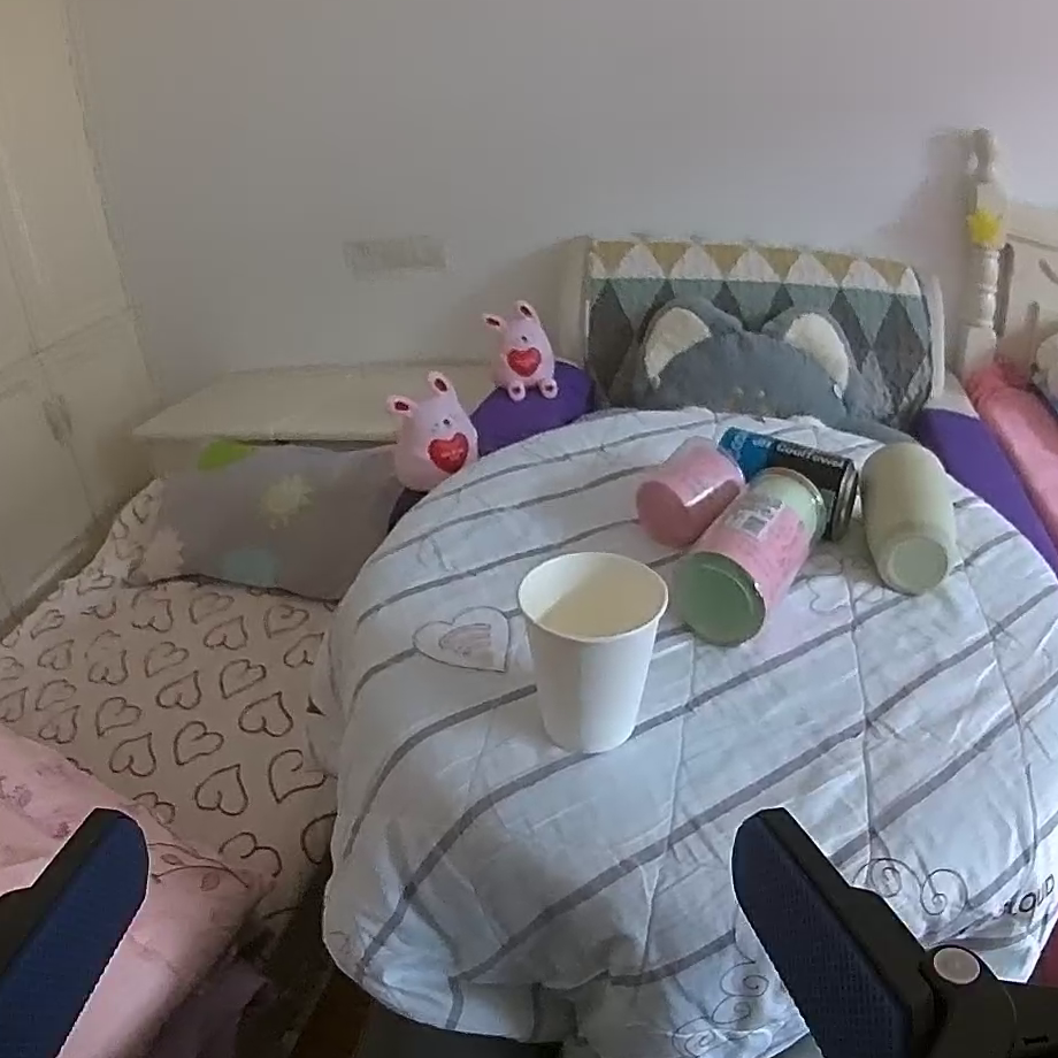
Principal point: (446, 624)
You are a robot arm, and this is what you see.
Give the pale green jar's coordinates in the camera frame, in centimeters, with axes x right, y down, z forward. (31.7, -5.2, 40.0)
